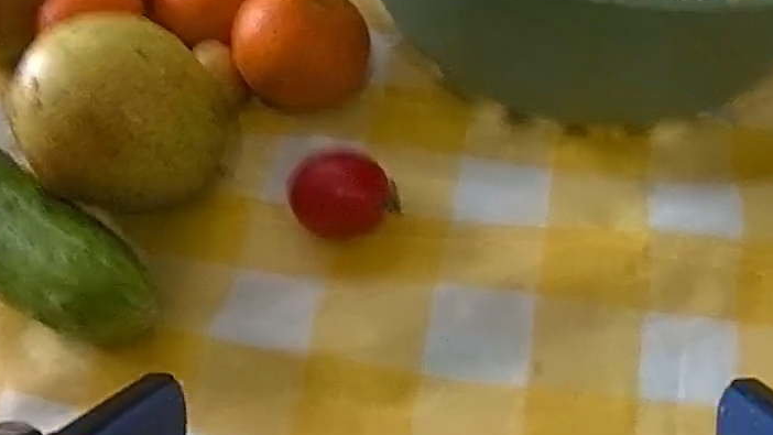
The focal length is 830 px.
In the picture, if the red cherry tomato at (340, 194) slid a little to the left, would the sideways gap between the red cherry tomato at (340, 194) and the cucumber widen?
No.
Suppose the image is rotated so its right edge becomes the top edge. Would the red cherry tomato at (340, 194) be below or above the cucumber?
Above.
